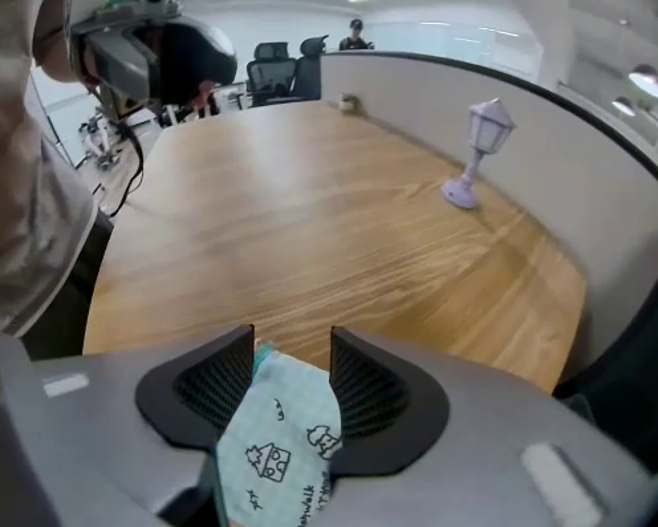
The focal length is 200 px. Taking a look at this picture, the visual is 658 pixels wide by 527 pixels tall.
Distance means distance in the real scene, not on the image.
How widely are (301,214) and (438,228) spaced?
0.707 feet

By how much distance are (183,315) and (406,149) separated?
0.621 metres

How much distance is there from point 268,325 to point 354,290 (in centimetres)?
10.0

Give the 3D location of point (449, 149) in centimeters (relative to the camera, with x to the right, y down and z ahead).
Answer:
(36.3, -31.5, 49.7)

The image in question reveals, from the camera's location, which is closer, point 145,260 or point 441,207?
point 145,260

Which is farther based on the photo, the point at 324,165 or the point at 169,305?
the point at 324,165

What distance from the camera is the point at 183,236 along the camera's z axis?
0.245 meters

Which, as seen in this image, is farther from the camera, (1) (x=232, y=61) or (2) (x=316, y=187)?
(2) (x=316, y=187)

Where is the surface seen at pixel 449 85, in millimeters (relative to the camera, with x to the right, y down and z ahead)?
(351, -456, 387)

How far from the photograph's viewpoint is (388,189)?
14.13 inches

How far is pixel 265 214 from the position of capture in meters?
0.288

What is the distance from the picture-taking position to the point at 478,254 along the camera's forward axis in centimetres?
27.6

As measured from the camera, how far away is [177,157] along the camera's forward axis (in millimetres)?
405

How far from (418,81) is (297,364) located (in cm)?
75.1

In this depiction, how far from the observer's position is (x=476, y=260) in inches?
10.54

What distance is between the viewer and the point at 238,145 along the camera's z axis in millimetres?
450

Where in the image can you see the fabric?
(275,458)

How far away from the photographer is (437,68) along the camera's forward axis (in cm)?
37.8
